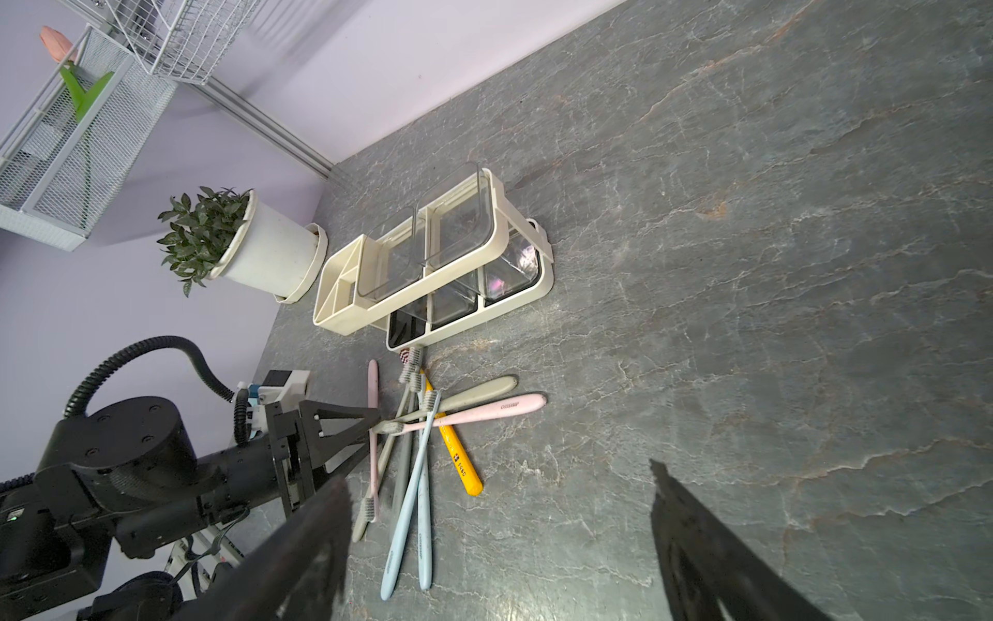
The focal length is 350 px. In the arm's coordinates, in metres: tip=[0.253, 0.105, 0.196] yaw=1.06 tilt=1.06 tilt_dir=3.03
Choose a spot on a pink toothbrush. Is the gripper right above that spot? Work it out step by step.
Pink toothbrush: at (522, 404)
Going straight down, the gripper lands at: (661, 497)
Offset right in the image ≈ -0.103 m
Offset up in the image ≈ 0.067 m
Image right, in the arm's axes = (cos(yaw), sin(yaw)) = (cos(1.06), sin(1.06)) = (0.489, 0.872)
Image up, in the arm's axes = (-sin(yaw), cos(yaw)) = (-0.872, 0.489)
Move = offset right × image right + offset up × image up = -0.103 × (0.489, 0.872) + 0.067 × (-0.872, 0.489) = (-0.109, -0.057) m
New position = tip + move = (0.253, 0.105) + (-0.109, -0.057) = (0.144, 0.048) m
Length of the move = √((-0.109)² + (-0.057)²) = 0.123 m
Lined up (within 0.02 m)? 0.123 ≥ 0.02, so no
